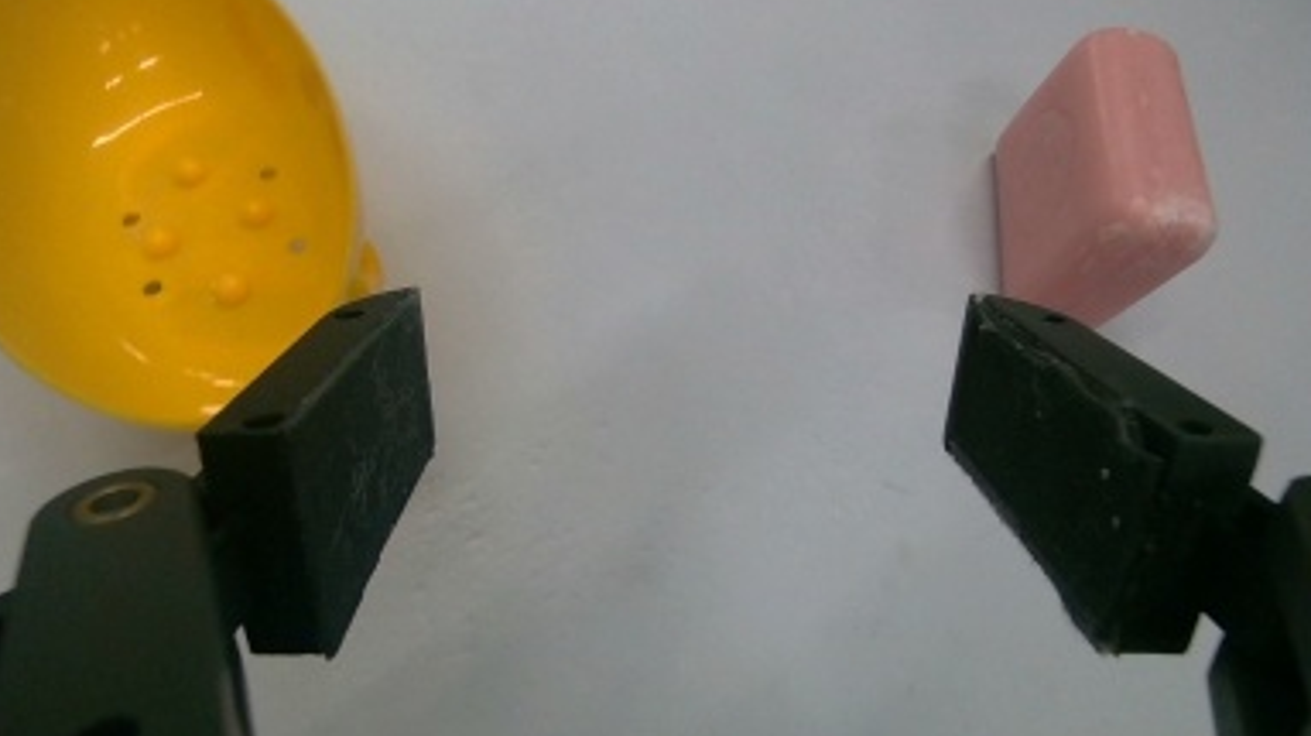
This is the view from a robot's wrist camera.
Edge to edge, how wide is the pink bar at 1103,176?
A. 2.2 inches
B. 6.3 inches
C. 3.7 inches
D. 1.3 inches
A
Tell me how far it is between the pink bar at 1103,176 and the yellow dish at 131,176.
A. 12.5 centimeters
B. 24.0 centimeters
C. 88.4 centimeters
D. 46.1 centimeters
B
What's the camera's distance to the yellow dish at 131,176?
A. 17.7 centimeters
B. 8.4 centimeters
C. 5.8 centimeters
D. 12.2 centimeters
A
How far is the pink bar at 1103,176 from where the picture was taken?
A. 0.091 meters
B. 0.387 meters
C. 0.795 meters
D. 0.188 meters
D
